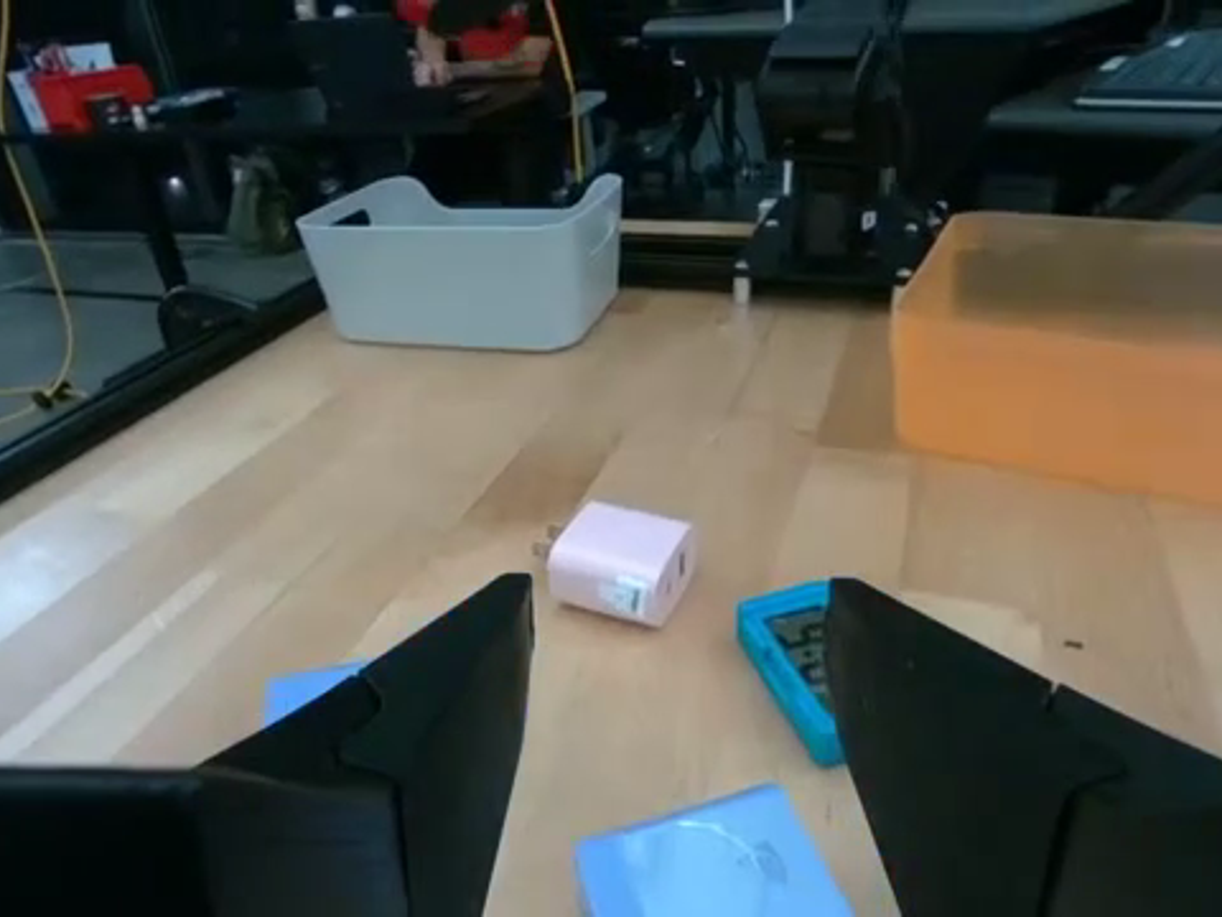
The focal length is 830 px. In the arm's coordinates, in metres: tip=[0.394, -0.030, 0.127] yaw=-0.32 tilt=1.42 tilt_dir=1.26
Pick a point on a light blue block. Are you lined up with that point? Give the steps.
Light blue block: at (719, 862)
Spot straight below the gripper: below the image
Gap right in the image ≈ 0.014 m
Gap up in the image ≈ 0.038 m
Image right, in the arm's axes = (cos(yaw), sin(yaw)) = (cos(-0.32), sin(-0.32)) = (0.949, -0.315)
Image up, in the arm's axes = (-sin(yaw), cos(yaw)) = (0.315, 0.949)
Move = gap right × image right + gap up × image up = 0.014 × (0.949, -0.315) + 0.038 × (0.315, 0.949) = (0.025, 0.032) m
Goal = tip + move = (0.394, -0.030) + (0.025, 0.032) = (0.419, 0.002) m
Length of the move = √(0.025² + 0.032²) = 0.041 m
Lined up (within 0.02 m)? 0.041 ≥ 0.02, so no
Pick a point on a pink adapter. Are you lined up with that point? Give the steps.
Pink adapter: at (622, 564)
Spot straight below the gripper: below the image
Gap right in the image ≈ -0.008 m
Gap up in the image ≈ 0.157 m
Image right, in the arm's axes = (cos(yaw), sin(yaw)) = (cos(-0.32), sin(-0.32)) = (0.949, -0.315)
Image up, in the arm's axes = (-sin(yaw), cos(yaw)) = (0.315, 0.949)
Move = gap right × image right + gap up × image up = -0.008 × (0.949, -0.315) + 0.157 × (0.315, 0.949) = (0.042, 0.152) m
Goal = tip + move = (0.394, -0.030) + (0.042, 0.152) = (0.436, 0.122) m
Length of the move = √(0.042² + 0.152²) = 0.158 m
Lined up (within 0.02 m)? 0.158 ≥ 0.02, so no
